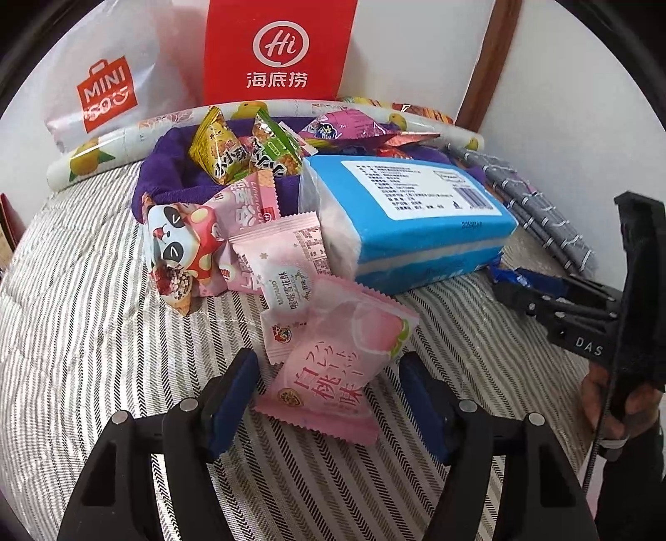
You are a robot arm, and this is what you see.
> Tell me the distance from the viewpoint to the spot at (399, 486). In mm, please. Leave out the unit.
90
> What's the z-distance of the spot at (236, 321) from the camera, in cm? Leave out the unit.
13.4
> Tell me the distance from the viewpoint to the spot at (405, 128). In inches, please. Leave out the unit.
14.8
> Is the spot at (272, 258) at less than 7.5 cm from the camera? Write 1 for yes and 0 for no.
0
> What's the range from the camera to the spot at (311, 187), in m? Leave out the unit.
0.149
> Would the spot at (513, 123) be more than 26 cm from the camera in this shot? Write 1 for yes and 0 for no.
1
